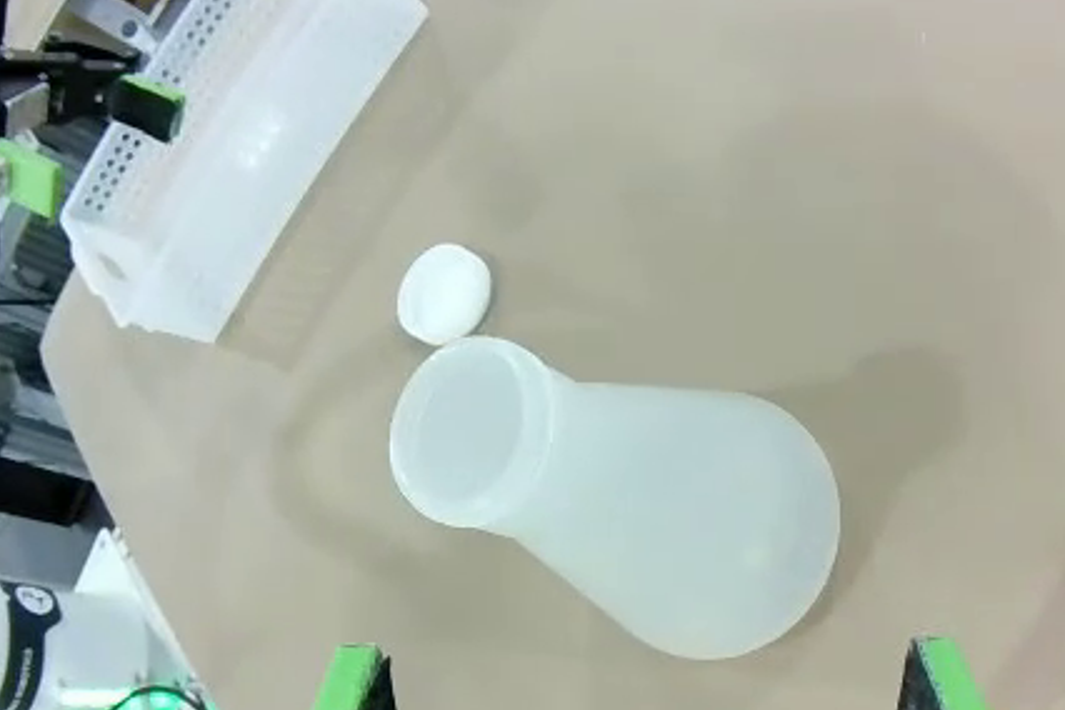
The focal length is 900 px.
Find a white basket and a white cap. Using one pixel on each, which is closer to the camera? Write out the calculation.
White basket: pixel (256, 46), depth ≈ 65.1 cm
White cap: pixel (446, 291), depth ≈ 45.8 cm
Depths: 45.8 < 65.1
Answer: white cap
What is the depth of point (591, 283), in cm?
42.4
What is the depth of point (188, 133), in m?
0.654
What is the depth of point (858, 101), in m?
0.379
